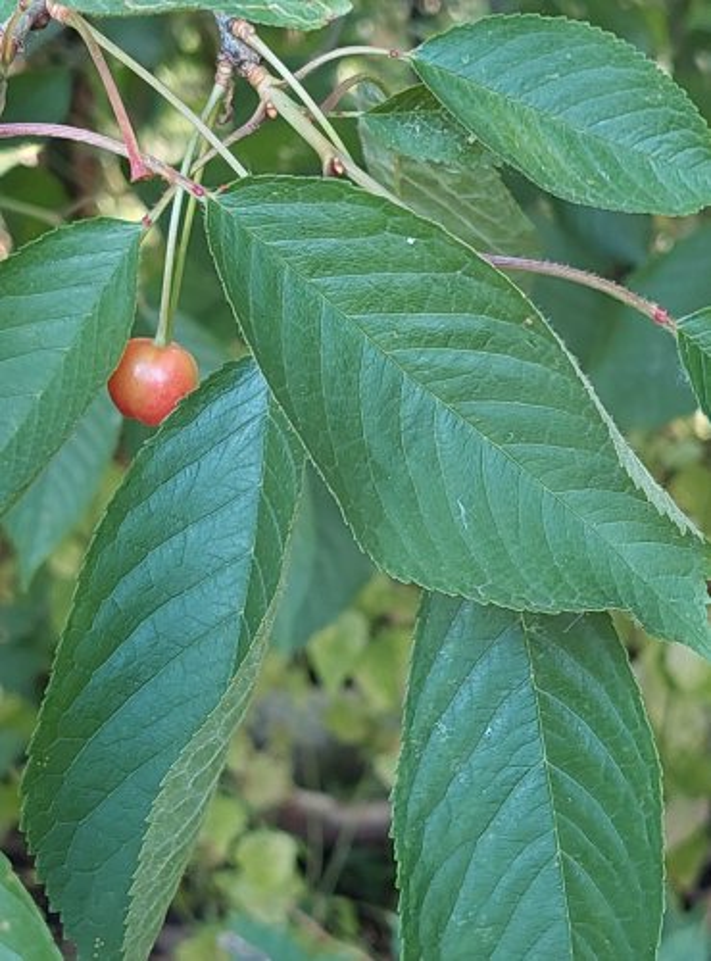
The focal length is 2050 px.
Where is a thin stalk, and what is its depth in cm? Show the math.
Pixel: (175, 227)
Endpoints: (156, 343), (216, 85)
Apparent size = sqrt((216 - 156)^2 + (343 - 85)^2) = 265 px
Physical size ≈ 4.2 cm
Depth = focal length * physical size / apparent size = 2050 * 4.2 / 265 = 32.5 cm
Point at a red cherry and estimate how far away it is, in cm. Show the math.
Pixel: (152, 379)
Endpoints: (120, 408), (185, 350)
Apparent size = sqrt((185 - 120)^2 + (408 - 350)^2) = 87 px
Physical size ≈ 1.4 cm
Depth = focal length * physical size / apparent size = 2050 * 1.4 / 87 = 33.0 cm
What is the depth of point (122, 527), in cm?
32.0
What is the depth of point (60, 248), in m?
0.307
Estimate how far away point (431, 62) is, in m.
0.325
